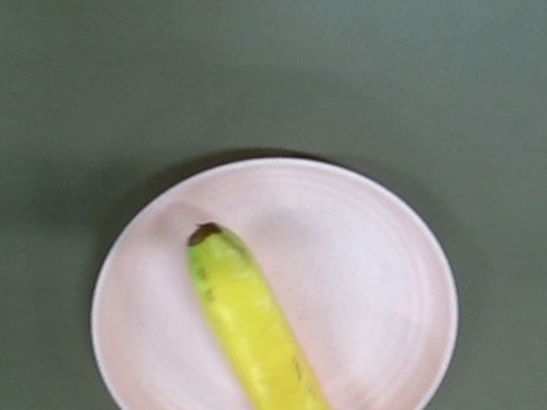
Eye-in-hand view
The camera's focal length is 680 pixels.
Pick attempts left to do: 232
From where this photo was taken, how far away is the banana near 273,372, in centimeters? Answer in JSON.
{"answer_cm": 35.4}

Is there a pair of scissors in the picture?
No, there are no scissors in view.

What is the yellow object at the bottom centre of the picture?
A banana.

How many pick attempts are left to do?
There are 232 pick attempts left to do.

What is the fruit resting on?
The fruit is resting on a pale pink plate.

